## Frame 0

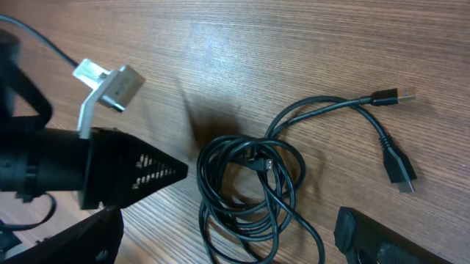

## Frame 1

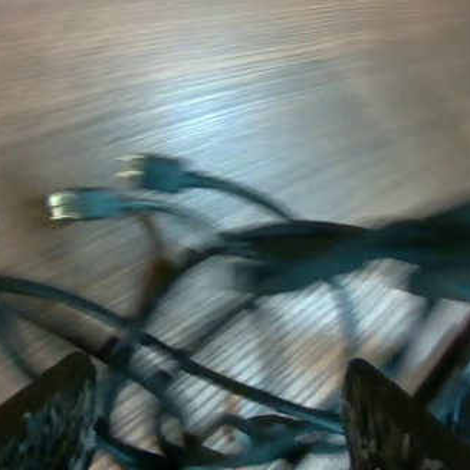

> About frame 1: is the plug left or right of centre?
left
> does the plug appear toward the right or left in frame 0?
right
